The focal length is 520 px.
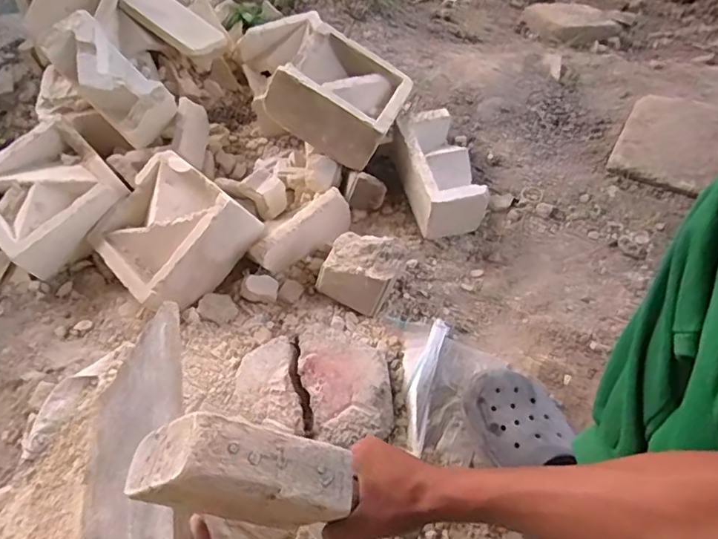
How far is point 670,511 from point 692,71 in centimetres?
111.6

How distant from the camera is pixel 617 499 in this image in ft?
1.184

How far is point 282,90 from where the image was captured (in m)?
0.832

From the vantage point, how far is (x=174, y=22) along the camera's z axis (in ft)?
3.221

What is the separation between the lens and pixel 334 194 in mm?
835

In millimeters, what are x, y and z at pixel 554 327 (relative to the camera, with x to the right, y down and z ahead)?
(294, 86, 782)

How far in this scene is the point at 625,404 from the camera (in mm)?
468

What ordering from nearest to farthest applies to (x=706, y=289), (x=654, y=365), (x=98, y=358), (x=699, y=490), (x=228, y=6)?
(x=699, y=490), (x=706, y=289), (x=654, y=365), (x=98, y=358), (x=228, y=6)

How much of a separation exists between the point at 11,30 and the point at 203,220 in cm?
87.3

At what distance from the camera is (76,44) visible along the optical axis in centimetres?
81.8

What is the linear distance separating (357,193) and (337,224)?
0.224 feet

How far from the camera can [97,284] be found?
0.846 m

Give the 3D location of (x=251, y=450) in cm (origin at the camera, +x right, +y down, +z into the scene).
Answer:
(-7.5, 12.6, 36.6)

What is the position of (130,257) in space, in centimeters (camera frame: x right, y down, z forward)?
(-35.9, -1.9, 82.3)

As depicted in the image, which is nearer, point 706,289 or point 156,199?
point 706,289

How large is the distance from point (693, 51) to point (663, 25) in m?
0.141

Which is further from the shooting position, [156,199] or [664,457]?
[156,199]

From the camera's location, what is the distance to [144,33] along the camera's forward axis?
100.1 centimetres

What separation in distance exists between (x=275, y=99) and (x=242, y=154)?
0.662 feet

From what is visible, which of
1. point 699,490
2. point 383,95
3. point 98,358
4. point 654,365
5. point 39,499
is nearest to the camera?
point 699,490

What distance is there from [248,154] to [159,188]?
0.749ft

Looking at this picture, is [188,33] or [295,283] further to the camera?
[188,33]

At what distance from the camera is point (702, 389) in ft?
1.260
